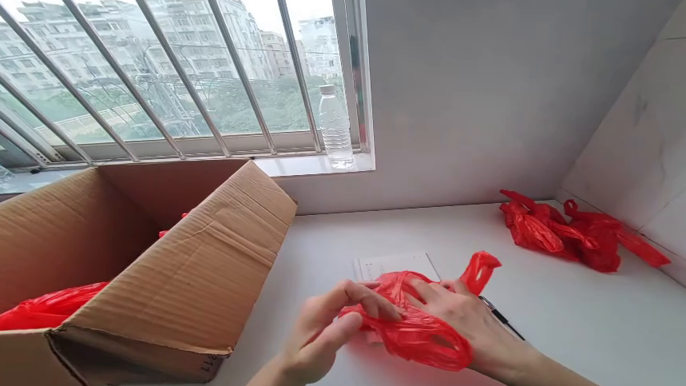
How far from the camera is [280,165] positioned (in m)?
0.809

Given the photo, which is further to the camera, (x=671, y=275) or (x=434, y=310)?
(x=671, y=275)

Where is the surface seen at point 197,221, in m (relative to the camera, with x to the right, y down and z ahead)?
(-0.186, 0.050, 0.347)

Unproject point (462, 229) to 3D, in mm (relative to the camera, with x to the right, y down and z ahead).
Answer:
(296, 117, 585)

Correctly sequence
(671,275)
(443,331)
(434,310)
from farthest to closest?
1. (671,275)
2. (434,310)
3. (443,331)

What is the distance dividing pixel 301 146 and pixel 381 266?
593 mm

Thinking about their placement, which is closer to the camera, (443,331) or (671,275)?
(443,331)

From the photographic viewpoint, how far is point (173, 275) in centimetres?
27.8

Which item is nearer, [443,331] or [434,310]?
[443,331]

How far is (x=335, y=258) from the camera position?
0.530 m

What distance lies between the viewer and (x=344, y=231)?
2.015 feet

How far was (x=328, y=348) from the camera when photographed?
0.170 m

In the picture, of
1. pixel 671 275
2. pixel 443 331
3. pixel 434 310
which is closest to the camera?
pixel 443 331

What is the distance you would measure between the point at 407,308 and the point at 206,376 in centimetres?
32.3

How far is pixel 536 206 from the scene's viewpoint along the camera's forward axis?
52.7cm

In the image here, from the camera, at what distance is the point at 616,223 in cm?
45.3

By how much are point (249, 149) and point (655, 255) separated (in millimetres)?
967

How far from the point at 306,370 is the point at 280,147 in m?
0.793

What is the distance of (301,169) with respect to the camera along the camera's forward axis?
0.805m

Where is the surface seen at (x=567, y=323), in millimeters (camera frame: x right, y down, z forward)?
(462, 354, 424)

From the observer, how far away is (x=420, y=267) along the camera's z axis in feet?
1.559

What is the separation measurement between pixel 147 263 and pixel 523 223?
0.611 meters

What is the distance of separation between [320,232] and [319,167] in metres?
0.284
